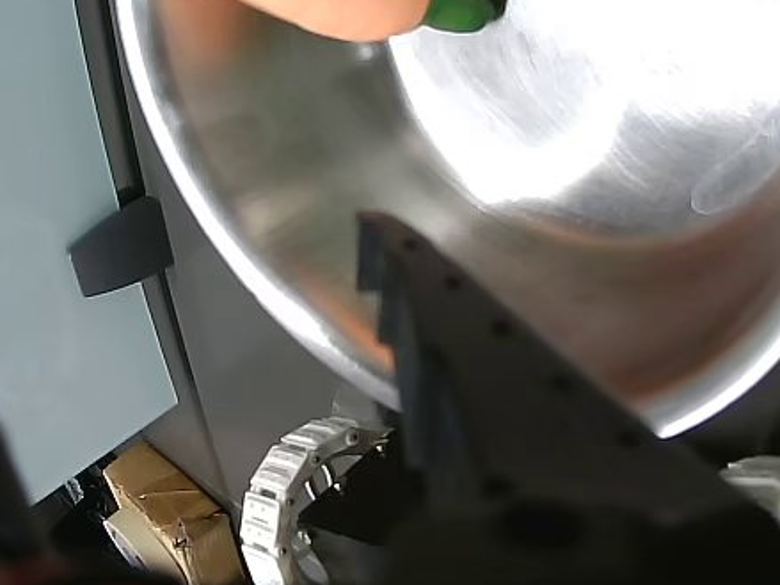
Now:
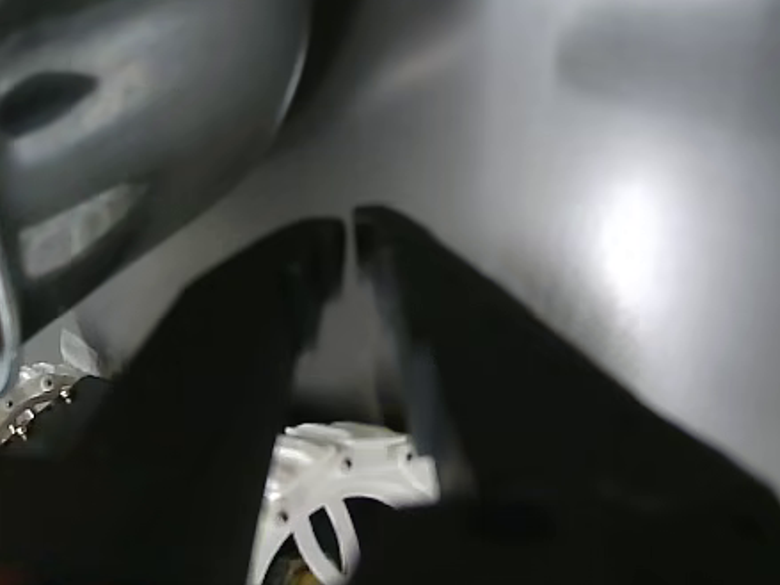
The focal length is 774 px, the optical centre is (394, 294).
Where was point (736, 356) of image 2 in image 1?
out of view
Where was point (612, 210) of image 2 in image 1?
out of view
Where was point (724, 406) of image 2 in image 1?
out of view
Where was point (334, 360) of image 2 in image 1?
[740, 405]
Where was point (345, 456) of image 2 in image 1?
out of view
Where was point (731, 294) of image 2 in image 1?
out of view
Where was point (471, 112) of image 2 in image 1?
out of view
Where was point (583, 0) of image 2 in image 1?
out of view
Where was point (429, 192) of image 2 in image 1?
out of view
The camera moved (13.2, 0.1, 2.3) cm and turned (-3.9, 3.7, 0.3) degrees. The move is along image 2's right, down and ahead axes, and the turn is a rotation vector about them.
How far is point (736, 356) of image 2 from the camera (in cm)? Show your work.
Match in image 1: out of view, so can't triangulate
Estimated depth: about 15.8 cm
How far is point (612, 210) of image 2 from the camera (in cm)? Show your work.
Match in image 1: out of view, so can't triangulate
Estimated depth: about 16.0 cm
